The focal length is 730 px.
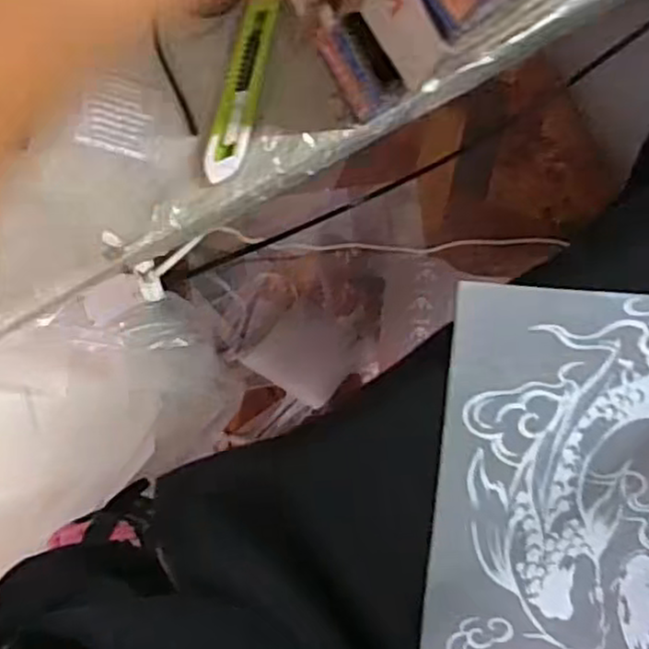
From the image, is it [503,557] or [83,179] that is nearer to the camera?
[503,557]

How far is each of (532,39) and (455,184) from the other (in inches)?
30.67

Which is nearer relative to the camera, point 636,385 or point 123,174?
point 636,385

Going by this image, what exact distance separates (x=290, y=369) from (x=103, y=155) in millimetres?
794

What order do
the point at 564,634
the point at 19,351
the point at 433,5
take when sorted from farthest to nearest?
the point at 19,351
the point at 564,634
the point at 433,5

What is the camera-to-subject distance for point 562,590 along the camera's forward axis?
0.486 meters

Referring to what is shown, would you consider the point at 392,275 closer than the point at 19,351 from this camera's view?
No

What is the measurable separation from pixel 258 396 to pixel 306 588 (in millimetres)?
862

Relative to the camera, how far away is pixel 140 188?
59.4 cm

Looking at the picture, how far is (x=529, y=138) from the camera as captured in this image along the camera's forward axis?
139.6cm

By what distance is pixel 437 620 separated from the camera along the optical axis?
474mm

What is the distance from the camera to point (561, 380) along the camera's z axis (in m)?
0.486

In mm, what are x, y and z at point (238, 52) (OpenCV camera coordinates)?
(-67, -205, 583)

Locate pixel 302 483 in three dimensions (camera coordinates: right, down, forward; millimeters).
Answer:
(-16, 112, 500)

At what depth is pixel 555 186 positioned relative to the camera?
141.7 cm

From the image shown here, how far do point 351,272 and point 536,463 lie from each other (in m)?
0.900

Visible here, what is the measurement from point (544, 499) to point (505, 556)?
0.046 m

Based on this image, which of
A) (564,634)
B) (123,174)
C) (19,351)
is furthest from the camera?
(19,351)

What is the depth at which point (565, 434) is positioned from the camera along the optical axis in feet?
1.600

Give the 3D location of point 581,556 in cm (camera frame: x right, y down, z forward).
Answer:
(17.3, 15.8, 48.7)

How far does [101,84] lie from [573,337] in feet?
1.323

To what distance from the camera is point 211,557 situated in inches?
19.14

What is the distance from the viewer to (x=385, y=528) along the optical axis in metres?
0.483
